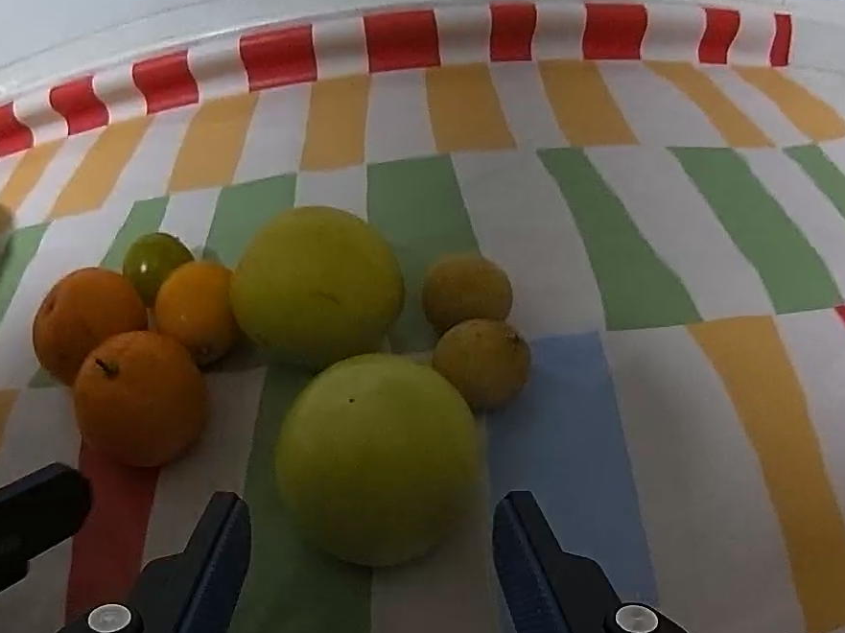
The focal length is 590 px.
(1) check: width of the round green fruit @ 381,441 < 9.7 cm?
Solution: yes
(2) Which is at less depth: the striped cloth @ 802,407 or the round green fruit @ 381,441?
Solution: The closer one is the round green fruit.
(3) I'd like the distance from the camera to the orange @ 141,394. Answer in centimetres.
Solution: Close to 15 cm.
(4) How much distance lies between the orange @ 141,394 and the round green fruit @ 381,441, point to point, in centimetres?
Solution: Looks like 7 cm.
